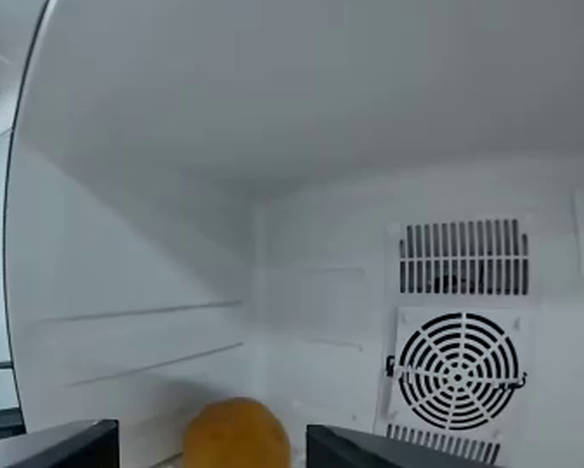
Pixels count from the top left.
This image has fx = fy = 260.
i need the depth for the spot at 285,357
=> approx. 0.216m
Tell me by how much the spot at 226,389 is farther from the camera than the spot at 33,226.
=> approx. 0.101m
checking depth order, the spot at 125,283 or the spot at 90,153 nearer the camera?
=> the spot at 90,153
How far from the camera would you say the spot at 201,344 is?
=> approx. 0.184m
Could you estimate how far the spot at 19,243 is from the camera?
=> approx. 0.089m
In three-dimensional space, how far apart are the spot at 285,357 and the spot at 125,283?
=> approx. 0.150m
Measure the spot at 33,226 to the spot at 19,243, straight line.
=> approx. 0.012m
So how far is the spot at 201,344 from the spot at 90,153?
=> approx. 0.155m
